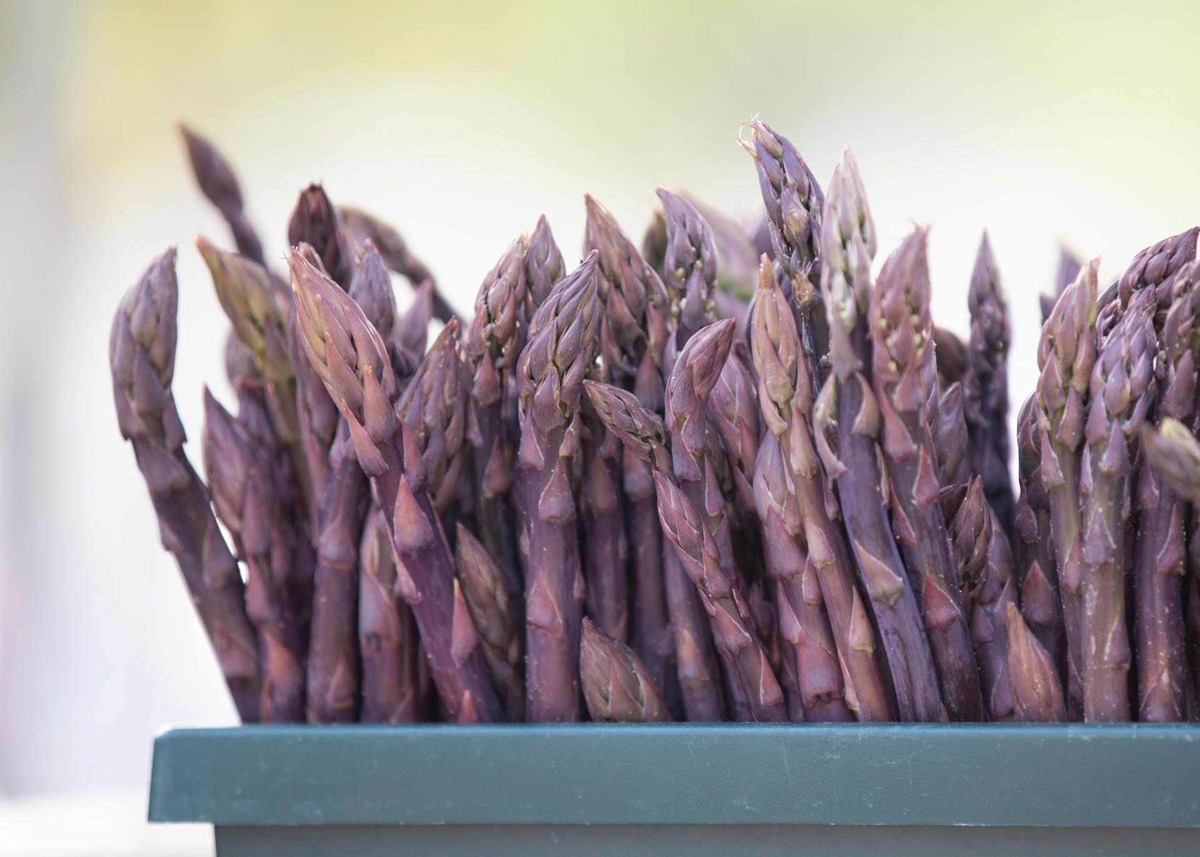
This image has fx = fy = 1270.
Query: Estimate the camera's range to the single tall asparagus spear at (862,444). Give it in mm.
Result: The distance between the lens and the single tall asparagus spear at (862,444) is 336 mm.
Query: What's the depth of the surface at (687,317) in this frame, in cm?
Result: The surface at (687,317) appears at a camera distance of 40.2 cm.
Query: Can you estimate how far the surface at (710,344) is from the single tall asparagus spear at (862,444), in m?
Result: A straight line from the single tall asparagus spear at (862,444) to the surface at (710,344) would be 0.050 m long.
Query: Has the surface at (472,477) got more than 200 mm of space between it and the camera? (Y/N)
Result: Y
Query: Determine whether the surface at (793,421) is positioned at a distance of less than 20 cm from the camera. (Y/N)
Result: N
